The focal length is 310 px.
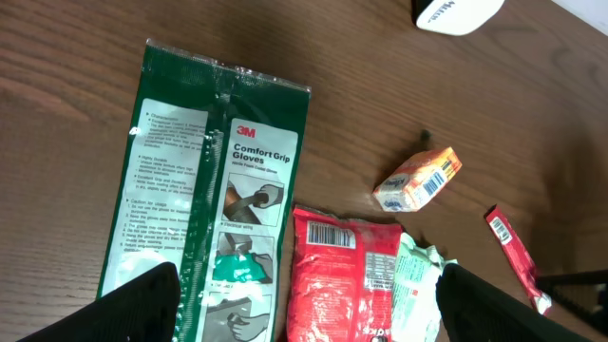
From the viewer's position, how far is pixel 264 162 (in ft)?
0.87

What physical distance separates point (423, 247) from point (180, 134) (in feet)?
0.89

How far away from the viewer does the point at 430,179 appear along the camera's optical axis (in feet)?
0.93

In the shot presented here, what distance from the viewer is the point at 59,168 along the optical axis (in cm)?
22.3

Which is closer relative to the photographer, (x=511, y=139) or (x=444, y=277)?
(x=444, y=277)

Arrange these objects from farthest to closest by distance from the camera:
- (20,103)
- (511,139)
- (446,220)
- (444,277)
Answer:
(511,139), (446,220), (20,103), (444,277)

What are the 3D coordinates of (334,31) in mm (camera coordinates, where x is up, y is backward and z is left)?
(145, -319, -30)

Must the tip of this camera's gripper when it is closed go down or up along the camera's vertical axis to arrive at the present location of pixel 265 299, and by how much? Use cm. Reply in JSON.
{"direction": "down", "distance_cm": 7.2}

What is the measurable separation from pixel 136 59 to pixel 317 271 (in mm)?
229

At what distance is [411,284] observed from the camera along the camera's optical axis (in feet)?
0.96

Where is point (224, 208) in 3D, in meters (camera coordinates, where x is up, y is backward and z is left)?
(-0.029, -0.249, 0.066)

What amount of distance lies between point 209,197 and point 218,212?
0.01 meters

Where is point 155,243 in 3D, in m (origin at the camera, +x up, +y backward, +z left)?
(-0.054, -0.233, 0.114)

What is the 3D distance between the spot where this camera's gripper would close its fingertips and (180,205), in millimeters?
175

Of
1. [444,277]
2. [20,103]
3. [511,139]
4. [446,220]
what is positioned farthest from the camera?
[511,139]

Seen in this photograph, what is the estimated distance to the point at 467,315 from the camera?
7.8cm

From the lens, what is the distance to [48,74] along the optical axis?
22.6cm

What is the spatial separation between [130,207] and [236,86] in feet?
0.41

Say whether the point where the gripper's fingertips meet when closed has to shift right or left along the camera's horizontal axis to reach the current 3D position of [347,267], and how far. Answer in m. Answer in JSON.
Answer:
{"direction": "right", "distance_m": 0.036}

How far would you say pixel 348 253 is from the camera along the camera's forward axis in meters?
0.27

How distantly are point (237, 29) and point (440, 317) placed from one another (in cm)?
33.7

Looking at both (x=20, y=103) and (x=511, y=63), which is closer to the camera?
(x=20, y=103)

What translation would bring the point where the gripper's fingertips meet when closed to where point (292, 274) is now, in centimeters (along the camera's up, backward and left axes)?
(-5.6, -17.4, 1.1)

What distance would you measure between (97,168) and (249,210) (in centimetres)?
11.9

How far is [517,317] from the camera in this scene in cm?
6.1

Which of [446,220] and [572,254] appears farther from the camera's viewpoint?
[572,254]

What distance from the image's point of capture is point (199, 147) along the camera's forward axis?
0.814 ft
